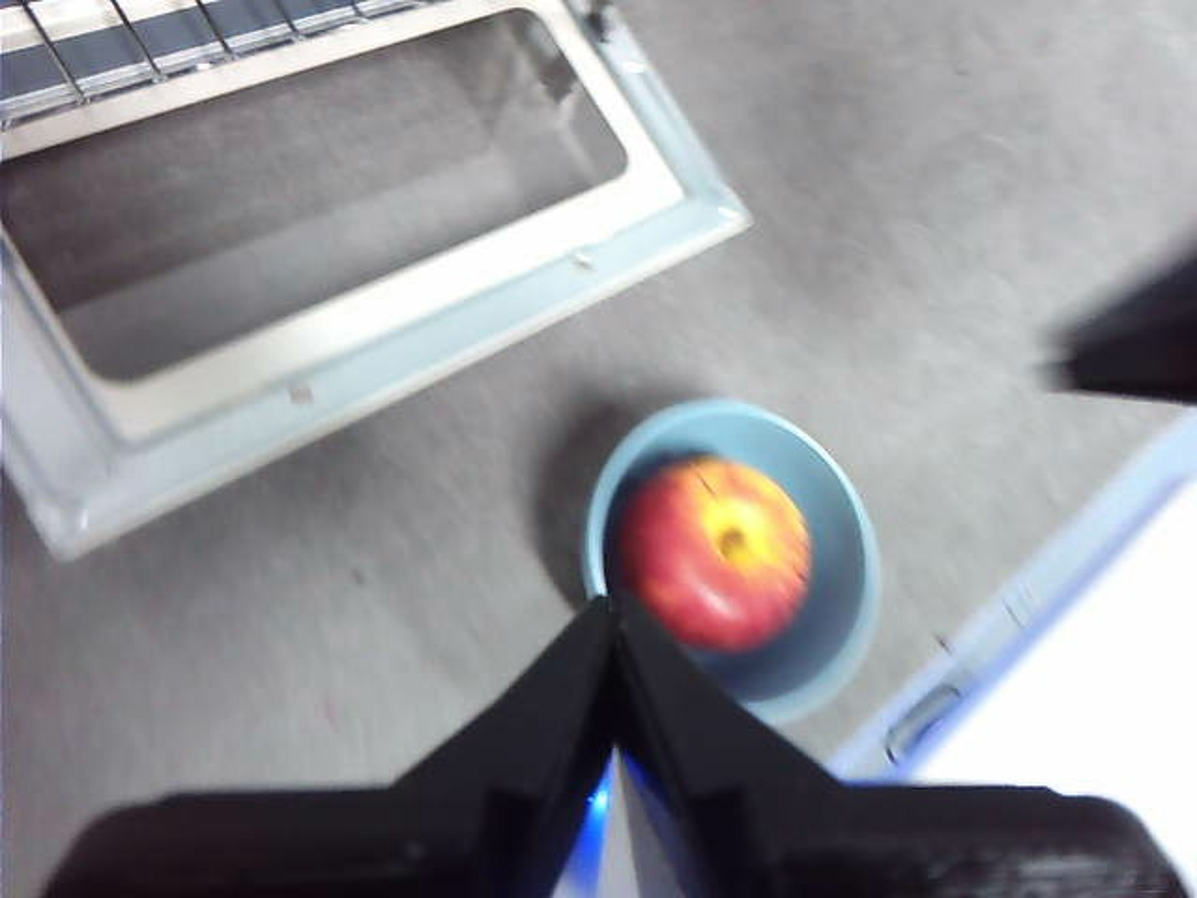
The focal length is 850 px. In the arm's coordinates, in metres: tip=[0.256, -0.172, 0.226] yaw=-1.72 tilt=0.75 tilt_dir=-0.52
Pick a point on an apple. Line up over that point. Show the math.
Apple: pixel (713, 541)
Where the gripper would land: (429, 709)
Offset right in the picture: about 0.092 m
Offset up in the picture: about 0.057 m
Picture right, in the arm's axes = (cos(yaw), sin(yaw)) = (cos(-1.72), sin(-1.72)) = (-0.149, -0.989)
Picture up, in the arm's axes = (-sin(yaw), cos(yaw)) = (0.989, -0.149)
Move = offset right * picture right + offset up * picture up = 0.092 * (-0.149, -0.989) + 0.057 * (0.989, -0.149) = (0.043, -0.099) m
Goal = tip + move = (0.256, -0.172) + (0.043, -0.099) = (0.299, -0.271) m
Distance to move = sqrt(0.043^2 + (-0.099)^2) = 0.108 m
Lined up to begin with (within 0.02 m)? 0.108 >= 0.02, so no
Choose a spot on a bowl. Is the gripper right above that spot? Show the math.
Bowl: pixel (795, 672)
Where the gripper would land: (429, 709)
Offset right in the picture: about 0.137 m
Offset up in the picture: about 0.013 m
Picture right, in the arm's axes = (cos(yaw), sin(yaw)) = (cos(-1.72), sin(-1.72)) = (-0.149, -0.989)
Picture up, in the arm's axes = (-sin(yaw), cos(yaw)) = (0.989, -0.149)
Move = offset right * picture right + offset up * picture up = 0.137 * (-0.149, -0.989) + 0.013 * (0.989, -0.149) = (-0.008, -0.137) m
Goal = tip + move = (0.256, -0.172) + (-0.008, -0.137) = (0.248, -0.309) m
Distance to move = sqrt((-0.008)^2 + (-0.137)^2) = 0.137 m
Lined up (within 0.02 m)? 0.137 >= 0.02, so no
